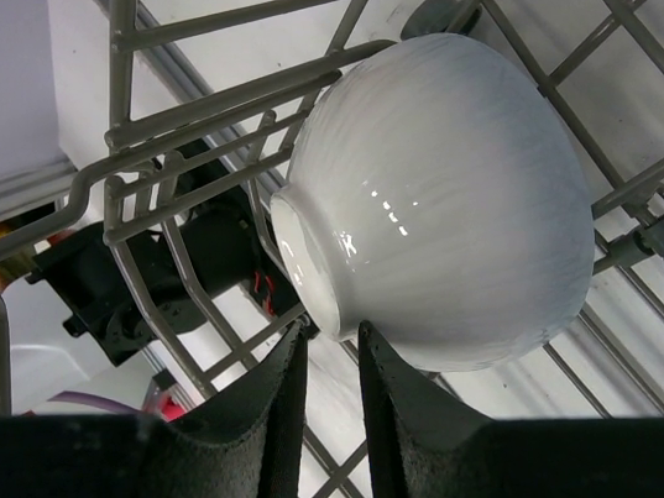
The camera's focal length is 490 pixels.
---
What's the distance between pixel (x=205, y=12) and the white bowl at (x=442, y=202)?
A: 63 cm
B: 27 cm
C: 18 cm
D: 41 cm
B

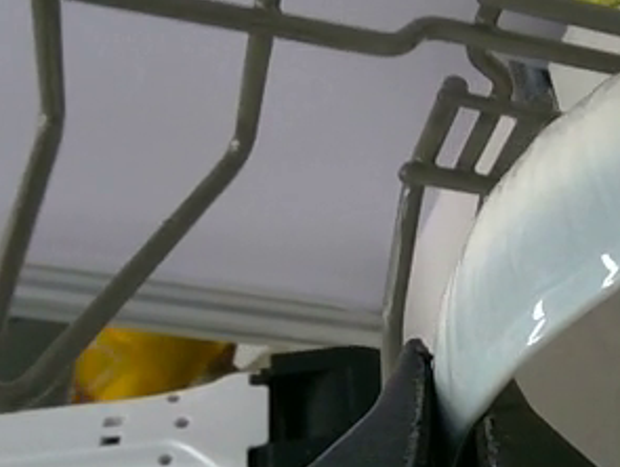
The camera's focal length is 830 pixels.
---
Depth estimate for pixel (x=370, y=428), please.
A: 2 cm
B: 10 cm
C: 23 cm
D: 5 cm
B

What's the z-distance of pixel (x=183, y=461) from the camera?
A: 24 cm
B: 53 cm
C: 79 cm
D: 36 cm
D

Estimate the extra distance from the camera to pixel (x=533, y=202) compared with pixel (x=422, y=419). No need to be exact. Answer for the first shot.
5 cm

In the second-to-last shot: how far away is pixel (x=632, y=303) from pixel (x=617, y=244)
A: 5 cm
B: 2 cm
A

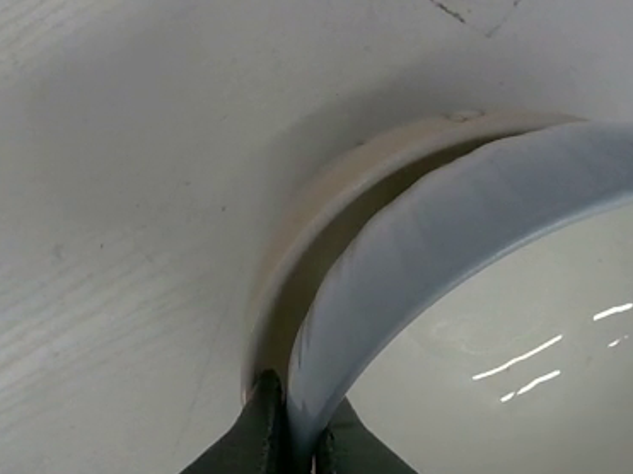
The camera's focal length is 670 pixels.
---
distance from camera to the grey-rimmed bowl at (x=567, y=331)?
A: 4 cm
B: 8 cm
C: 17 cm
C

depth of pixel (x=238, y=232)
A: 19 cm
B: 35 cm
A

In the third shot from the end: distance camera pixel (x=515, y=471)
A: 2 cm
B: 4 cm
B

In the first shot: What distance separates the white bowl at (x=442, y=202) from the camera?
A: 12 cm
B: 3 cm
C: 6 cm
A

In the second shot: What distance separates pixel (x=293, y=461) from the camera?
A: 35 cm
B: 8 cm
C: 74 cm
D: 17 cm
A

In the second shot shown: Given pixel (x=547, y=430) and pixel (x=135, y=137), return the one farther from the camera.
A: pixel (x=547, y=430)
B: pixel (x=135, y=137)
B

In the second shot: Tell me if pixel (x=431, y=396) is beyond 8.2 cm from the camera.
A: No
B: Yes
B

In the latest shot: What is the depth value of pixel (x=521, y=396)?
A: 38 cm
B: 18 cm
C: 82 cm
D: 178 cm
B

